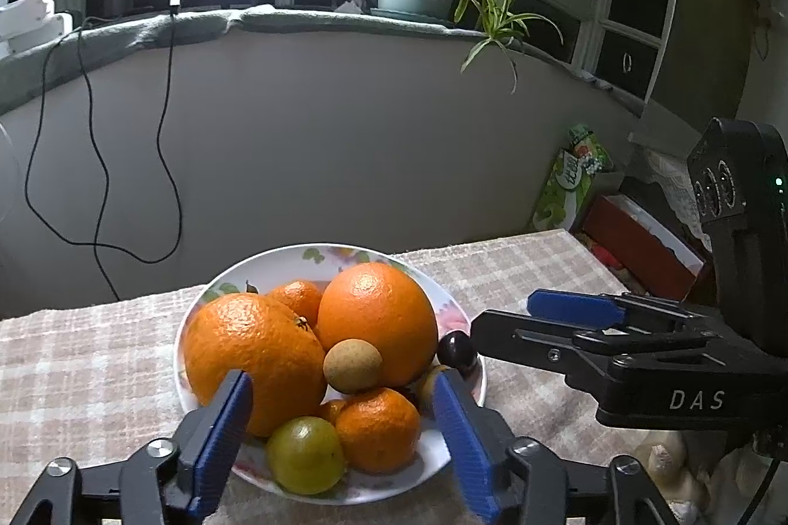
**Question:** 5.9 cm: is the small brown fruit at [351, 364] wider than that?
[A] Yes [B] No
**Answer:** [B]

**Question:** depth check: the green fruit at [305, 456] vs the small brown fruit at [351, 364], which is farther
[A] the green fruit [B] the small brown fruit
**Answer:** [B]

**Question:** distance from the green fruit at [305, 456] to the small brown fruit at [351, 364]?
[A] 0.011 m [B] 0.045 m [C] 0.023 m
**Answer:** [B]

